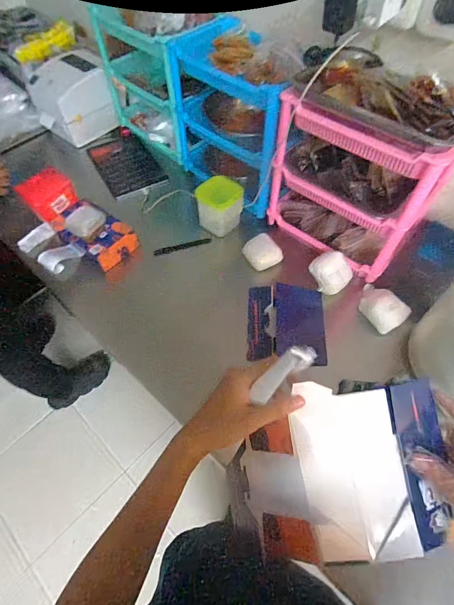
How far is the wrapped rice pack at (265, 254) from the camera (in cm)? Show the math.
Endpoints: (251, 238), (273, 266)
Physical size ≈ 8.3 cm
Size in the image = √((273 - 251)² + (266 - 238)²) = 36 px
Focal length ≈ 340 px
Distance from the camera = focal length · physical size / size in the image = 340 · 8.3 / 36 = 78.4 cm
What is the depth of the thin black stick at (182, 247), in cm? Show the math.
Endpoints: (153, 254), (211, 240)
Physical size ≈ 14.8 cm
Size in the image = √((211 - 153)² + (254 - 240)²) = 60 px
Distance from the camera = focal length · physical size / size in the image = 340 · 14.8 / 60 = 83.9 cm
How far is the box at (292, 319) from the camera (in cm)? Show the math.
Endpoints: (279, 283), (279, 355)
Physical size ≈ 15.0 cm
Size in the image = 355 - 283 = 72 px
Distance from the camera = focal length · physical size / size in the image = 340 · 15.0 / 72 = 70.8 cm
